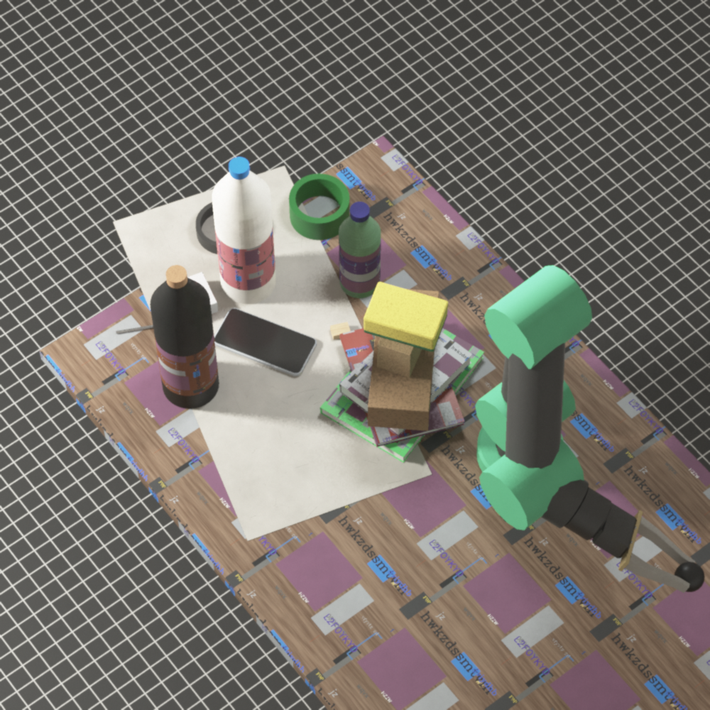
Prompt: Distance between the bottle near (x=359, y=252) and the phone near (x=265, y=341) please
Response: 0.21 meters

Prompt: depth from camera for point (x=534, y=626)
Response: 3.22 meters

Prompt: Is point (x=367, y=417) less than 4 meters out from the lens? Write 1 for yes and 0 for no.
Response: 1

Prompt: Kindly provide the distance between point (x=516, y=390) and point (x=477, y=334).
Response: 0.45 meters

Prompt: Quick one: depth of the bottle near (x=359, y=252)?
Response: 3.40 meters

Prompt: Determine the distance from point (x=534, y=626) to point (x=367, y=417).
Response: 0.41 meters

